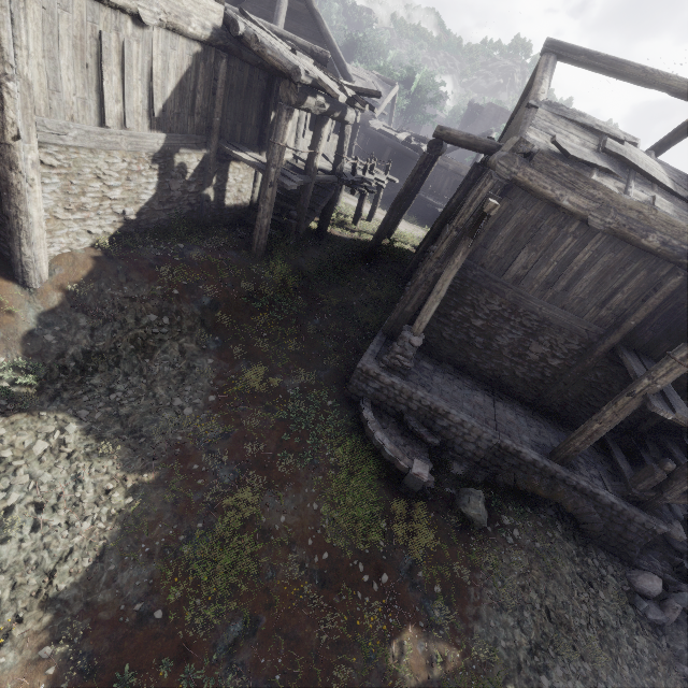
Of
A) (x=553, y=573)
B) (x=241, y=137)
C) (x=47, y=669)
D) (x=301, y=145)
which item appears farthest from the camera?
(x=301, y=145)

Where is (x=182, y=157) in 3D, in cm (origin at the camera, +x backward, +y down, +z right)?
(-942, -511, -443)

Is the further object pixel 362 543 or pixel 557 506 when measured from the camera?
pixel 557 506

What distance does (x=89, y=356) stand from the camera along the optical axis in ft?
25.1

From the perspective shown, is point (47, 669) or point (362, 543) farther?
point (362, 543)

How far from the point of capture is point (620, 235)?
8.20 meters

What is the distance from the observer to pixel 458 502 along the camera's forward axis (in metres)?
8.32

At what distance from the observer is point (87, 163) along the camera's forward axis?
7340 millimetres

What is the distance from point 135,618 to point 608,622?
9.57 m

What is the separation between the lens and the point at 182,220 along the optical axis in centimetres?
1018

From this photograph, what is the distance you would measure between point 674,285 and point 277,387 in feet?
32.9

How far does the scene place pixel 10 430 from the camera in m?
6.32

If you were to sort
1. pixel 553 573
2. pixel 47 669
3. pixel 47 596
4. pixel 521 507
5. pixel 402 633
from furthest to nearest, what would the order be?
pixel 521 507 → pixel 553 573 → pixel 402 633 → pixel 47 596 → pixel 47 669

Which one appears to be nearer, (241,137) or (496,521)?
(496,521)

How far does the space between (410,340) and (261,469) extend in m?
4.66

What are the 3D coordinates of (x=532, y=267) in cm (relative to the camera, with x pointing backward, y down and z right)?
(-902, -201, 494)

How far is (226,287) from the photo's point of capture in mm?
9898

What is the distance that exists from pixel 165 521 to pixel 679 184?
543 inches

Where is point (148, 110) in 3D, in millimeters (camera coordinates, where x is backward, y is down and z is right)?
(-7977, -5422, -4524)

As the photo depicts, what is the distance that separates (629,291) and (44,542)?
1319 cm

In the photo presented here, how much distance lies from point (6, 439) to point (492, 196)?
10325 mm

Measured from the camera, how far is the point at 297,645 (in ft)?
18.6

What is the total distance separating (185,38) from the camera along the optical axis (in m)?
8.02
